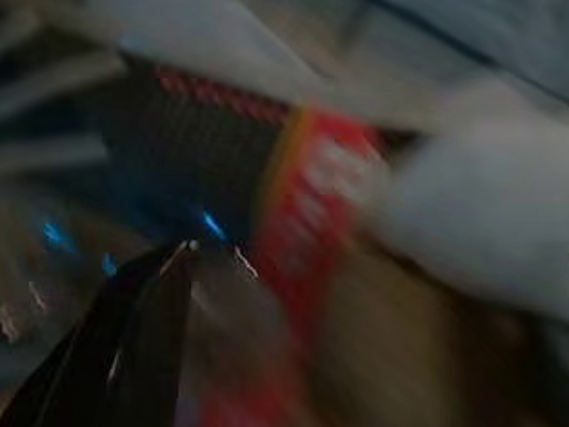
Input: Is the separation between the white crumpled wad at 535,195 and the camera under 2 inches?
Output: No.
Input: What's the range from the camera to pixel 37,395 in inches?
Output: I'd estimate 3 inches.
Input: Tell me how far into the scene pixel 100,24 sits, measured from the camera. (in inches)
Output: Somewhere near 5 inches.
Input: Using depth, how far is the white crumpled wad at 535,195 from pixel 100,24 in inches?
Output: They're about 3 inches apart.
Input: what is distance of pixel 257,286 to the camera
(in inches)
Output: Pixel 257,286 sits about 5 inches away.
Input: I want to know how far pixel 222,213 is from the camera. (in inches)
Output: Its depth is about 5 inches.
